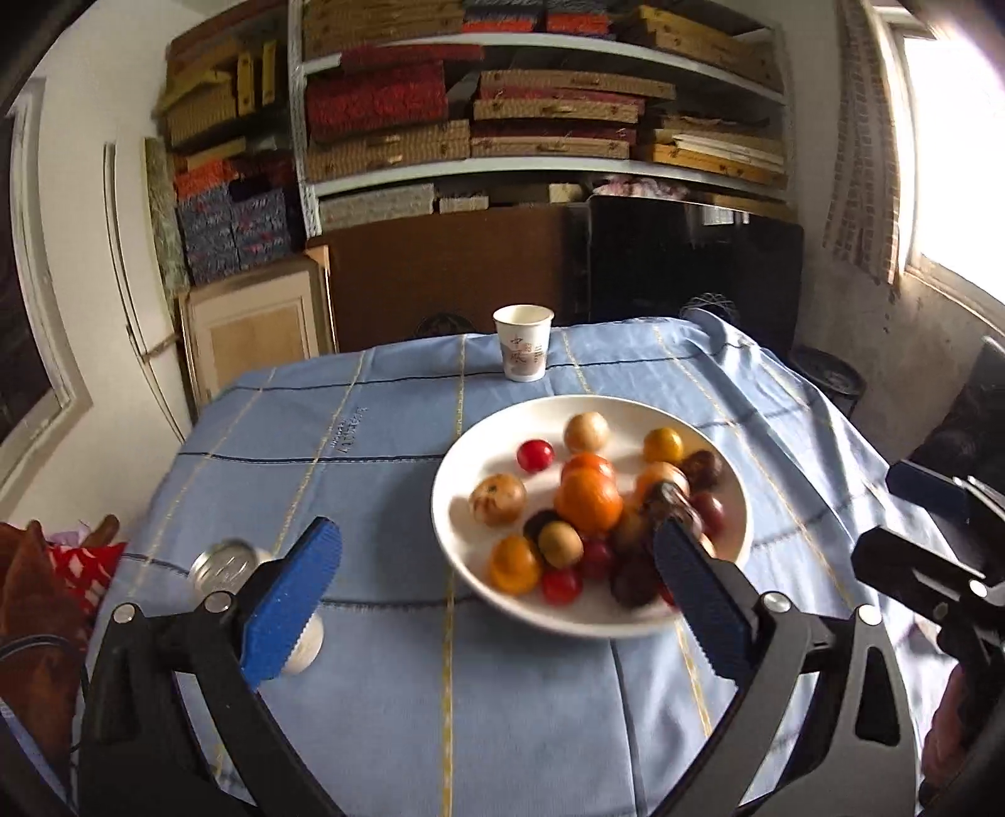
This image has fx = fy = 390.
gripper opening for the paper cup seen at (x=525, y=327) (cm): 5.9
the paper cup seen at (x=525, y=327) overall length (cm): 10.3
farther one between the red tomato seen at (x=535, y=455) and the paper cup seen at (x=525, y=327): paper cup
